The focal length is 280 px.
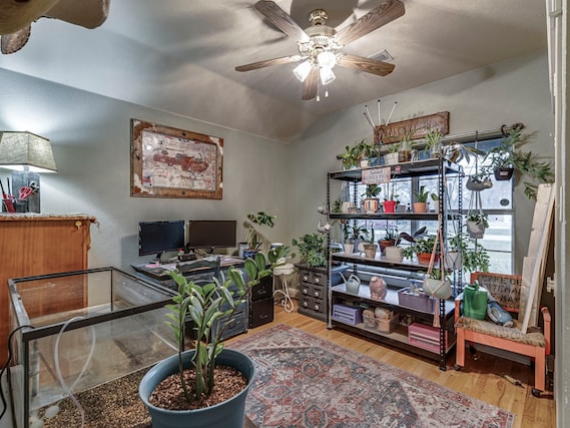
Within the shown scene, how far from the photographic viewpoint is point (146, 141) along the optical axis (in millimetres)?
2945

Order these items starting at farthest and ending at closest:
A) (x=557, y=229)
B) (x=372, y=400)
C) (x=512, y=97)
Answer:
(x=512, y=97) → (x=372, y=400) → (x=557, y=229)

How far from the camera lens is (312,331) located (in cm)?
307

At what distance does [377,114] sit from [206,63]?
210 centimetres

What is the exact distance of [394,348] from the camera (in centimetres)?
269

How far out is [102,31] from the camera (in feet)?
6.95

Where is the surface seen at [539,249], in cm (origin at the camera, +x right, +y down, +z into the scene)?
(200, 28, 219)

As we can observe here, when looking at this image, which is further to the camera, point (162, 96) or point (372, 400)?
point (162, 96)

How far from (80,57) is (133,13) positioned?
70cm

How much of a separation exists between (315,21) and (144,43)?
4.71 feet

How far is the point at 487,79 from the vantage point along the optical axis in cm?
270

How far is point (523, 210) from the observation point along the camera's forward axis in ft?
8.31

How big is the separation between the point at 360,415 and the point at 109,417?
1.59 metres

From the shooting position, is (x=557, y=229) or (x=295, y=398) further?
(x=295, y=398)

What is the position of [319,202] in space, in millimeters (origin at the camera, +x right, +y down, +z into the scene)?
(502, -164, 4075)

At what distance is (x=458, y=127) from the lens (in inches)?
114

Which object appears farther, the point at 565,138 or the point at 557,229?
the point at 557,229

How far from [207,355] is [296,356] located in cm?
201

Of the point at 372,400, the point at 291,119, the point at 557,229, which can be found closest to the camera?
the point at 557,229

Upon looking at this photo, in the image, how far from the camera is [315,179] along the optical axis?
415 centimetres

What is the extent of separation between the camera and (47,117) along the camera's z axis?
2311mm

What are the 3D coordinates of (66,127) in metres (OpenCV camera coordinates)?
(-1.93, -0.76, 2.42)

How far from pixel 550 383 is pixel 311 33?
3107 mm
